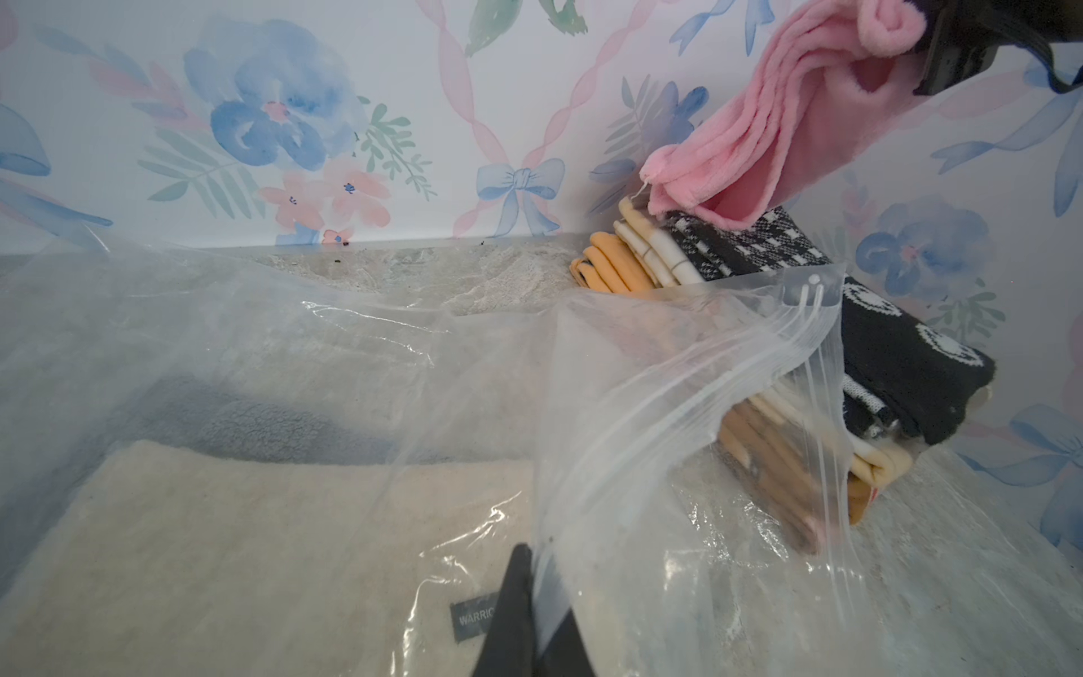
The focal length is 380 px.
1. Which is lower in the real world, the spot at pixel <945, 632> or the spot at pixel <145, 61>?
The spot at pixel <945, 632>.
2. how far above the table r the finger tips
23 centimeters.
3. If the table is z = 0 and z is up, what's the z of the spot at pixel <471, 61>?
20 centimeters.
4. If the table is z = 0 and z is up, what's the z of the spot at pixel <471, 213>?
2 centimeters.
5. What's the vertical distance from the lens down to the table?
33 centimeters.
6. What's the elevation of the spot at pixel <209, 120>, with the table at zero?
12 centimeters.
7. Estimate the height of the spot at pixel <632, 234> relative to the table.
8 centimeters.
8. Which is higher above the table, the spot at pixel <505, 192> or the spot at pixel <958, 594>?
The spot at pixel <505, 192>.
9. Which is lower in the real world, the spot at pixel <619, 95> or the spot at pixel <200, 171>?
The spot at pixel <200, 171>.
